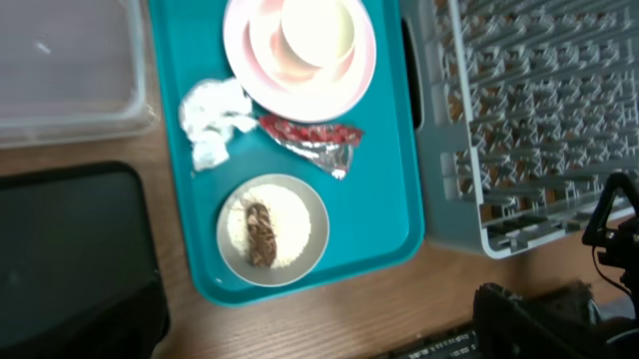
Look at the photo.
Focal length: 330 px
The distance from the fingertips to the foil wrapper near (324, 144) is 29.1 centimeters.
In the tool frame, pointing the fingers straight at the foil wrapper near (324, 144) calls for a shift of 0.5 centimeters to the right and 5.5 centimeters down.
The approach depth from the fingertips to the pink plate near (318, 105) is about 31.1 centimeters.
